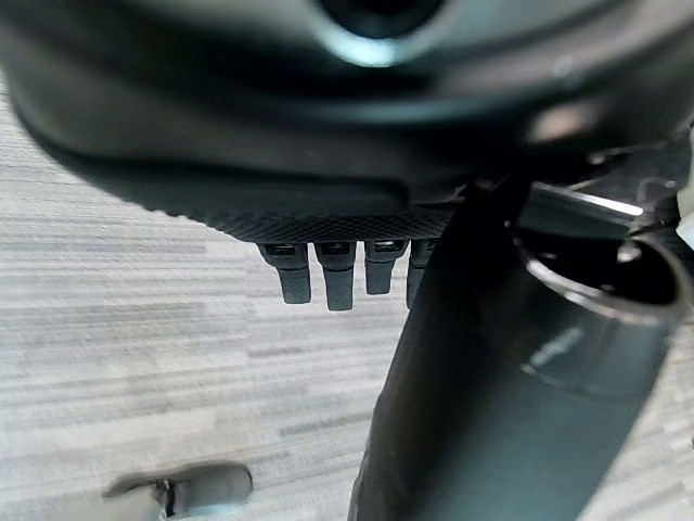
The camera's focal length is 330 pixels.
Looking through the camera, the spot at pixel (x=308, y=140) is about 5.3 centimeters away.
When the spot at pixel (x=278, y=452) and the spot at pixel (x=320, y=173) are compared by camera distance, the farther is the spot at pixel (x=278, y=452).
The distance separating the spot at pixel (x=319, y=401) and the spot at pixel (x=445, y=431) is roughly 57.9 centimeters.
